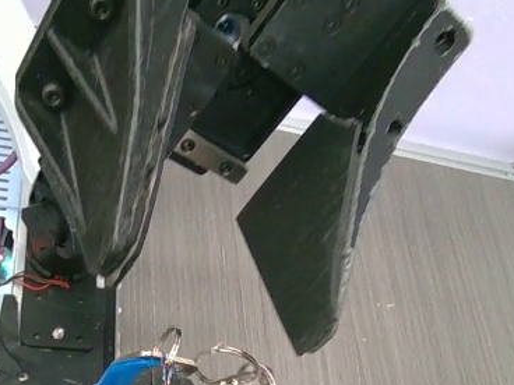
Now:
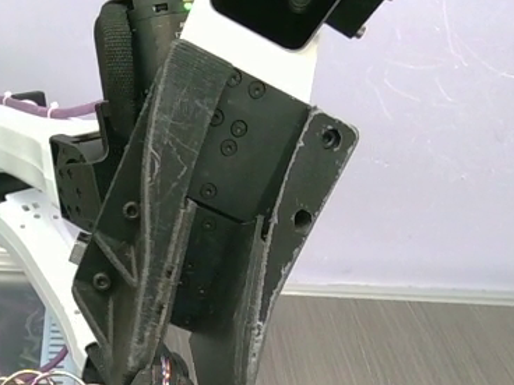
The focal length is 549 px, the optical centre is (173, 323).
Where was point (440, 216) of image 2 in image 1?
hidden
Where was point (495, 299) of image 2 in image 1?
[459, 162]
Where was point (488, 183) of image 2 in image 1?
[493, 32]
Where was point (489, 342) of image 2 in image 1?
[442, 206]
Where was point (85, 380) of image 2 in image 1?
[35, 193]
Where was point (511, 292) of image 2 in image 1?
[476, 157]
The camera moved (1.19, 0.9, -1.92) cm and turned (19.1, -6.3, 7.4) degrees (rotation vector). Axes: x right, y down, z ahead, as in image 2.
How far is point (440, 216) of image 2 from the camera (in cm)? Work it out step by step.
In image 1: hidden, so can't triangulate
Depth ≈ 78.0 cm
